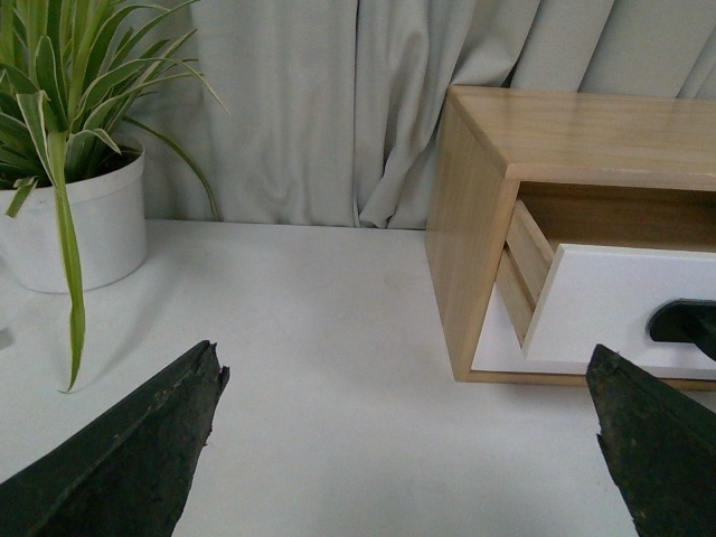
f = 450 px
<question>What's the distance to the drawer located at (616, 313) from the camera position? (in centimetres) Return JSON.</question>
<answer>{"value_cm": 24.3}</answer>
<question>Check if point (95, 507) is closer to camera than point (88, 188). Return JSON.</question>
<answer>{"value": true}</answer>
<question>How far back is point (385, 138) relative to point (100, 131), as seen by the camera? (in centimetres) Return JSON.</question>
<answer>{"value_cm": 23.2}</answer>
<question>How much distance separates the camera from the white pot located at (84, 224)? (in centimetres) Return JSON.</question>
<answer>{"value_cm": 44.0}</answer>
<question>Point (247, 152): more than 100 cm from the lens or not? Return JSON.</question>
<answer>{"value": false}</answer>
